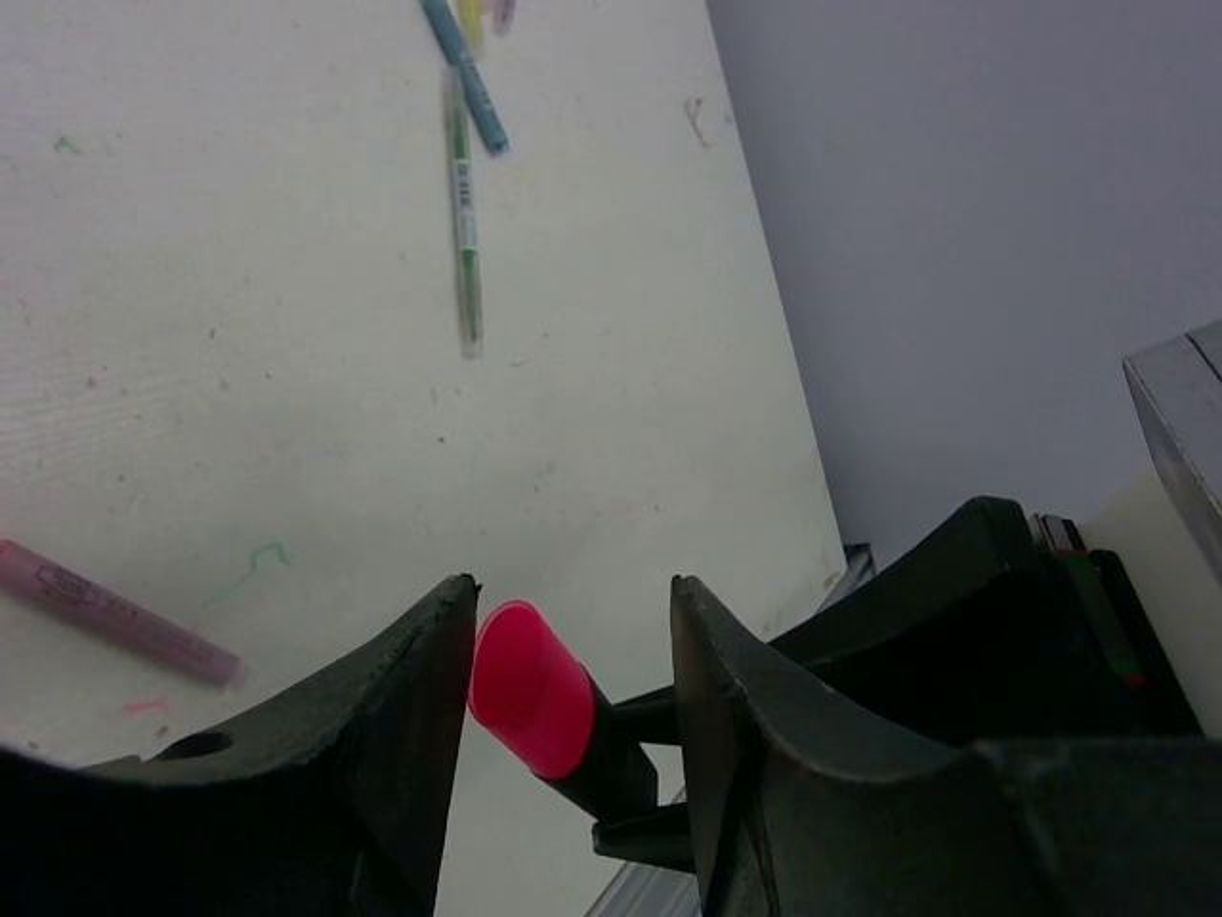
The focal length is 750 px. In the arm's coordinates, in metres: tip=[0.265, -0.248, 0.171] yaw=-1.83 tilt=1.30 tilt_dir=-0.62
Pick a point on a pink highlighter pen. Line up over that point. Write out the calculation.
Pink highlighter pen: pixel (83, 602)
Where the gripper would land: (200, 622)
Error right in the image ≈ -0.037 m
Error up in the image ≈ 0.003 m
Image right, in the arm's axes = (cos(yaw), sin(yaw)) = (cos(-1.83), sin(-1.83)) = (-0.256, -0.967)
Image up, in the arm's axes = (-sin(yaw), cos(yaw)) = (0.967, -0.256)
Move = error right × image right + error up × image up = -0.037 × (-0.256, -0.967) + 0.003 × (0.967, -0.256) = (0.012, 0.035) m
New position = tip + move = (0.265, -0.248) + (0.012, 0.035) = (0.277, -0.213) m
Length of the move = √(0.012² + 0.035²) = 0.037 m
Lined up already (within 0.02 m)? 0.037 ≥ 0.02, so no
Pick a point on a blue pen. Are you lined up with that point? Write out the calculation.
Blue pen: pixel (489, 125)
Where the gripper would land: (200, 622)
Error right in the image ≈ 0.103 m
Error up in the image ≈ 0.264 m
Image right, in the arm's axes = (cos(yaw), sin(yaw)) = (cos(-1.83), sin(-1.83)) = (-0.256, -0.967)
Image up, in the arm's axes = (-sin(yaw), cos(yaw)) = (0.967, -0.256)
Move = error right × image right + error up × image up = 0.103 × (-0.256, -0.967) + 0.264 × (0.967, -0.256) = (0.229, -0.167) m
New position = tip + move = (0.265, -0.248) + (0.229, -0.167) = (0.494, -0.415) m
Length of the move = √(0.229² + (-0.167)²) = 0.283 m
Lined up (within 0.02 m)? 0.283 ≥ 0.02, so no
